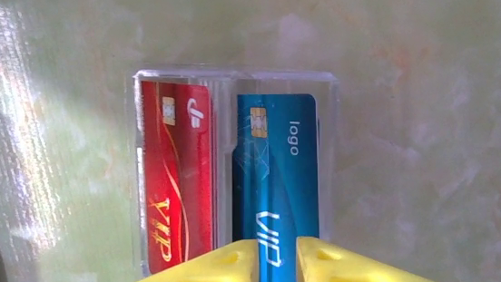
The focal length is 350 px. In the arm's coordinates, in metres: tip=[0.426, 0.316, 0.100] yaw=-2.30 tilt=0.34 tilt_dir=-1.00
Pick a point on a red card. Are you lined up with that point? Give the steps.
Red card: pixel (173, 170)
Going straight down, the gripper lands at: (268, 211)
Gap right in the image ≈ -0.036 m
Gap up in the image ≈ 0.011 m
Image right, in the arm's axes = (cos(yaw), sin(yaw)) = (cos(-2.30), sin(-2.30)) = (-0.666, -0.746)
Image up, in the arm's axes = (-sin(yaw), cos(yaw)) = (0.746, -0.666)
Move = gap right · image right + gap up · image up = -0.036 · (-0.666, -0.746) + 0.011 · (0.746, -0.666) = (0.032, 0.020) m
New position = tip + move = (0.426, 0.316) + (0.032, 0.020) = (0.458, 0.336) m
Length of the move = √(0.032² + 0.020²) = 0.038 m
Lined up (within 0.02 m)? 0.038 ≥ 0.02, so no
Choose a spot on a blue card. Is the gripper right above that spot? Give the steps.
Blue card: pixel (273, 170)
Going straight down, the gripper lands at: (268, 211)
Gap right in the image ≈ 0.002 m
Gap up in the image ≈ 0.015 m
Image right, in the arm's axes = (cos(yaw), sin(yaw)) = (cos(-2.30), sin(-2.30)) = (-0.666, -0.746)
Image up, in the arm's axes = (-sin(yaw), cos(yaw)) = (0.746, -0.666)
Move = gap right · image right + gap up · image up = 0.002 · (-0.666, -0.746) + 0.015 · (0.746, -0.666) = (0.010, -0.011) m
New position = tip + move = (0.426, 0.316) + (0.010, -0.011) = (0.436, 0.305) m
Length of the move = √(0.010² + (-0.011)²) = 0.015 m
Lined up (within 0.02 m)? 0.015 < 0.02, so yes
